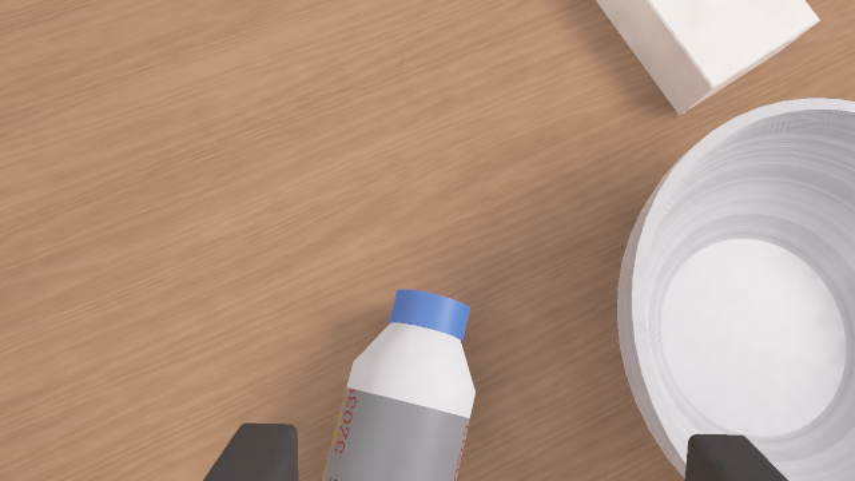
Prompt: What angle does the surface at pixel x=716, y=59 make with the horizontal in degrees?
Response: 0

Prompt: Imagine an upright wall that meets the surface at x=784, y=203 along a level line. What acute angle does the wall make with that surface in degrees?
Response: 43

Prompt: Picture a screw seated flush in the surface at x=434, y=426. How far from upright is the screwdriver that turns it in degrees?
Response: 22

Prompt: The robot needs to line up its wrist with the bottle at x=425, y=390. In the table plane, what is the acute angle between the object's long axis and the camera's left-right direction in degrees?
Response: 76

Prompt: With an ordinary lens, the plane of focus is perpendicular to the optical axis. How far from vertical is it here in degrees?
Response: 76

